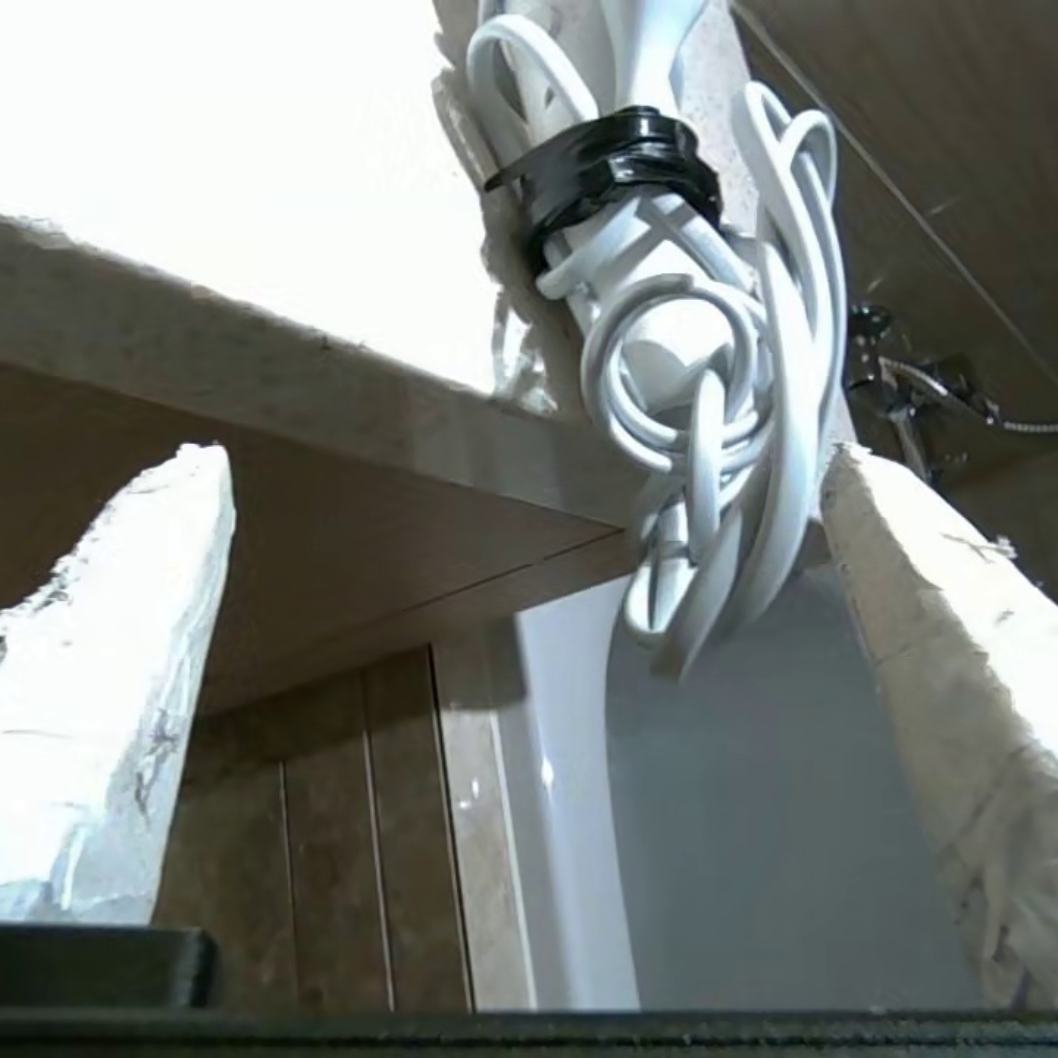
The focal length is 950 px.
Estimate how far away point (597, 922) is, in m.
0.529
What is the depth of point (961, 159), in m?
0.612
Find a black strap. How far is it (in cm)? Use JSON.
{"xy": [604, 169], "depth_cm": 19.3}
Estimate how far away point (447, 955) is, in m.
0.503
